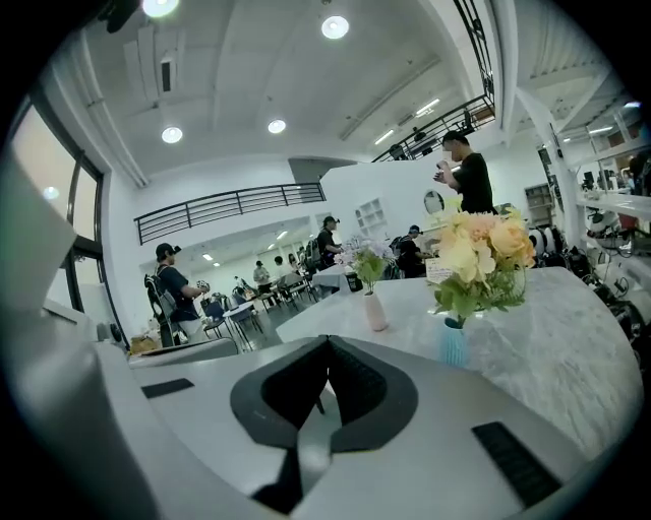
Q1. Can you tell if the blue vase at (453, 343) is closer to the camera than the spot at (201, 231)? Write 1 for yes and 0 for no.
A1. 1

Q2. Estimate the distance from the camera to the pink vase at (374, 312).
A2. Somewhere near 1.5 ft.

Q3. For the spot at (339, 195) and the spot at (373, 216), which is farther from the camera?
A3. I'd go with the spot at (339, 195).

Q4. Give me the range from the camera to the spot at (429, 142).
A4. Looks like 11.6 ft.

